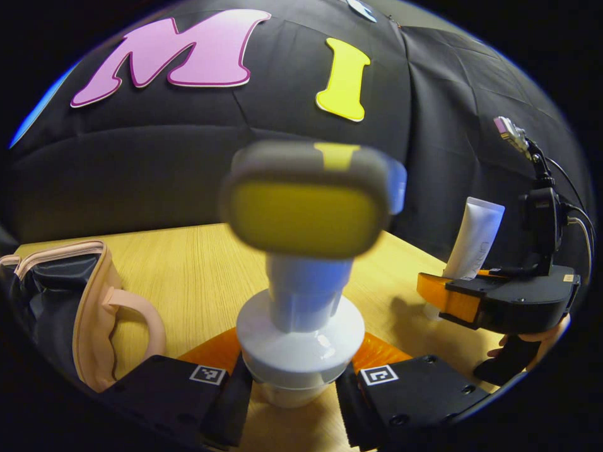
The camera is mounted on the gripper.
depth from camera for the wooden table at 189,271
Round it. approximately 27 cm
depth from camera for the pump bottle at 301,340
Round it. approximately 7 cm
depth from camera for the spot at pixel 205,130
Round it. approximately 31 cm
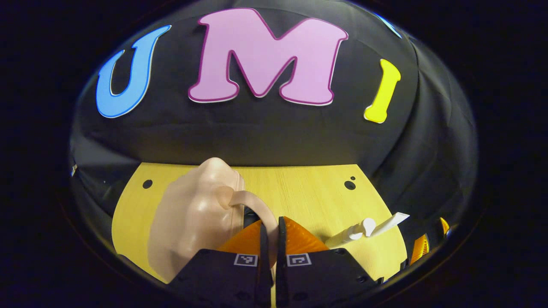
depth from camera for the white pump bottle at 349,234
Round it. approximately 24 cm
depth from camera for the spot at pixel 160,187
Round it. approximately 41 cm
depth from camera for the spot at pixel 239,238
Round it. approximately 9 cm
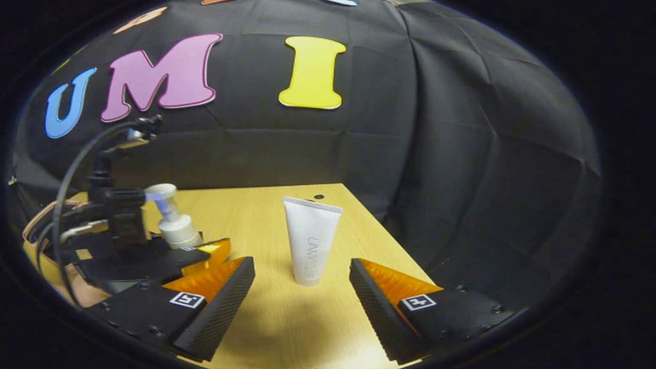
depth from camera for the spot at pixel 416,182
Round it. approximately 62 cm
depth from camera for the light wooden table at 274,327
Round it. approximately 14 cm
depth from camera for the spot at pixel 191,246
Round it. approximately 16 cm
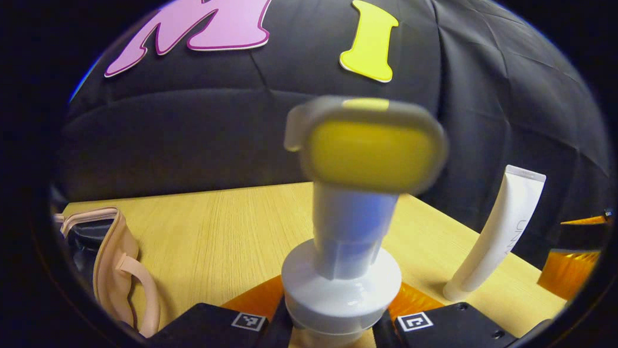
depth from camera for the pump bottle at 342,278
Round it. approximately 6 cm
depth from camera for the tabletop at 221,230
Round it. approximately 28 cm
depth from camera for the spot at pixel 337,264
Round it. approximately 6 cm
